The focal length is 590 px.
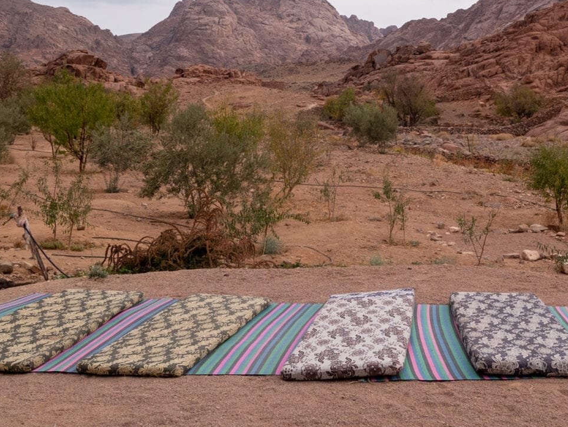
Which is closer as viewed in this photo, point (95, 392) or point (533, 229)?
point (95, 392)

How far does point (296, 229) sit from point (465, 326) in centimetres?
679

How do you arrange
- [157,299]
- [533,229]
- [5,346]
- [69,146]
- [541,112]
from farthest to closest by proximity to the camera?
1. [541,112]
2. [69,146]
3. [533,229]
4. [157,299]
5. [5,346]

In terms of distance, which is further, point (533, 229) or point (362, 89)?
point (362, 89)

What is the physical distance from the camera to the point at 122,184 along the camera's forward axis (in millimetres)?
16185

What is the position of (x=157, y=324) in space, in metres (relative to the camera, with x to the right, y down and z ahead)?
(-0.96, 0.86, 4.98)

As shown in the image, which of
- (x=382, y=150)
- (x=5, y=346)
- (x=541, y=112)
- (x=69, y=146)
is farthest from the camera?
(x=541, y=112)

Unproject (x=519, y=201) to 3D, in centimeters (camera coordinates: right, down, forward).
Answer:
(566, -26, 1341)

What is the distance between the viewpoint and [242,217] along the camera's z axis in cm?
928

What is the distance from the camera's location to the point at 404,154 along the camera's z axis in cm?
2223

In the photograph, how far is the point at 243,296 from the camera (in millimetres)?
5623

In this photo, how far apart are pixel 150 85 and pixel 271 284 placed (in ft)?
64.8

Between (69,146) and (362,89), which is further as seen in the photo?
(362,89)

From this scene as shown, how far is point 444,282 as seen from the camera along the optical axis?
6.11m

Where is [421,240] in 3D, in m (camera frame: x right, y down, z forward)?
(2.42, 0.47, 10.09)

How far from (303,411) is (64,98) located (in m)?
16.5

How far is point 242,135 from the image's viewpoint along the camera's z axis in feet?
44.2

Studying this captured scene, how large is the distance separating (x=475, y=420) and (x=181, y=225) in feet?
29.9

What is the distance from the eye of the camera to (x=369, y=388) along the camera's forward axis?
3.77 meters

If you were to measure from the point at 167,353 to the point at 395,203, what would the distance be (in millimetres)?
7949

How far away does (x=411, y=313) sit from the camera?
465 centimetres

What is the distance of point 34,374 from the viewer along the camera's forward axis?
434 centimetres

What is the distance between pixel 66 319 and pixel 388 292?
8.56 feet
